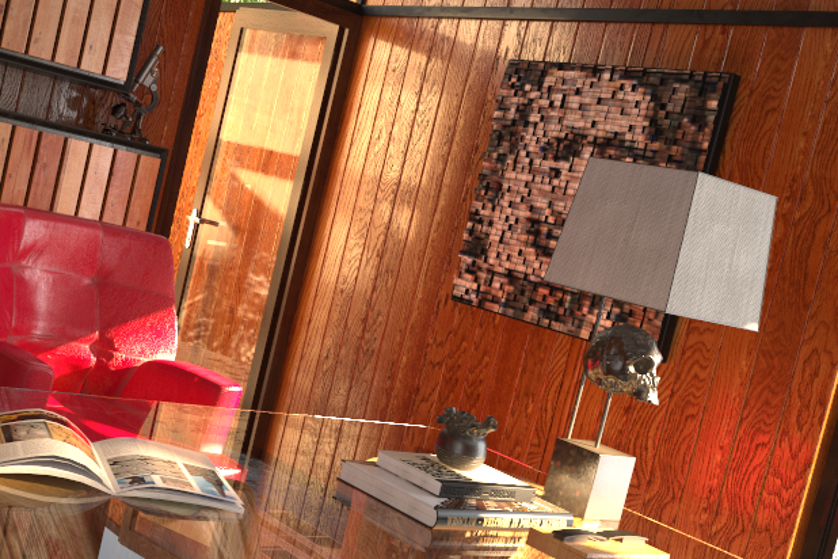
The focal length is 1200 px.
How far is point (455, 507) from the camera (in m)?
2.31
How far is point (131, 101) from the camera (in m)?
4.19
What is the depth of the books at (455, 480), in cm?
233.9
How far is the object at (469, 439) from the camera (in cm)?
235.0
